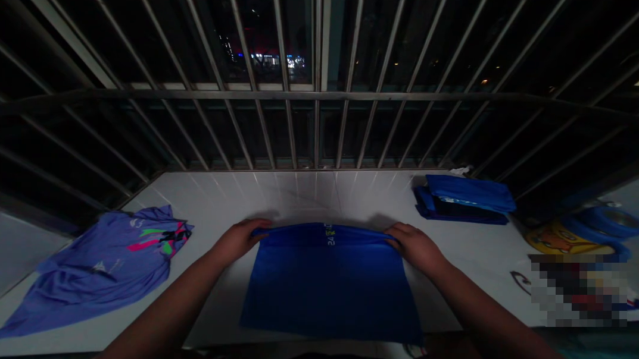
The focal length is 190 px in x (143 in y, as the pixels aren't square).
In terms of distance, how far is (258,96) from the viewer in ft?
1.89

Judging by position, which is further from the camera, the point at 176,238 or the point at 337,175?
the point at 337,175

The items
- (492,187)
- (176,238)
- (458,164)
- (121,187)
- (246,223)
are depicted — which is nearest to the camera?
(246,223)

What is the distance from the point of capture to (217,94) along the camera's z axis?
0.56 meters

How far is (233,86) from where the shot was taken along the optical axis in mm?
598

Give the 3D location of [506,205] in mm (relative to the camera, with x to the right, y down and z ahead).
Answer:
(603, 109, 596)

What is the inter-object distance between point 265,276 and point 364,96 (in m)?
0.75

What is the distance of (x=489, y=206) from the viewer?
0.60 metres

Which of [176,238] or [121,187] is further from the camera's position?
[121,187]

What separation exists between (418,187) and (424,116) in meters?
0.36

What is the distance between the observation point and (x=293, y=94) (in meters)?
0.58

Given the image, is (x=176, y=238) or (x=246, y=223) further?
(x=176, y=238)

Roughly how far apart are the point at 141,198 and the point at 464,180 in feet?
4.28

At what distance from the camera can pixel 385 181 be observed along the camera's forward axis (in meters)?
0.97

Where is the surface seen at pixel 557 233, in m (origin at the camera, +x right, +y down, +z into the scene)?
(0.660, 0.195, 0.515)

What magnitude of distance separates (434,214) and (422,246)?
10.82 inches

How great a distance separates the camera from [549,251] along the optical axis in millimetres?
542

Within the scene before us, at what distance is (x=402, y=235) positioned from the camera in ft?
1.47

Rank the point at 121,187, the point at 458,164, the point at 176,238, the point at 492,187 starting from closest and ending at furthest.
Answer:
the point at 176,238 < the point at 492,187 < the point at 121,187 < the point at 458,164

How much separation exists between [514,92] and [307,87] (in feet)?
2.33

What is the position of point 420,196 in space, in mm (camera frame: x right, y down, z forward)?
(386, 84, 705)

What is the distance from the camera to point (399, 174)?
94.1 centimetres

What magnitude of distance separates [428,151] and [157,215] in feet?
3.66
